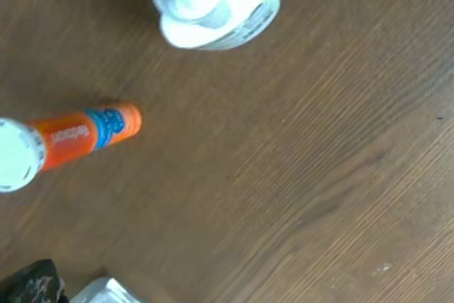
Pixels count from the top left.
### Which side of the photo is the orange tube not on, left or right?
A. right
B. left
A

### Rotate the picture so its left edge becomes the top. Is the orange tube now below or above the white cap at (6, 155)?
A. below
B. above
A

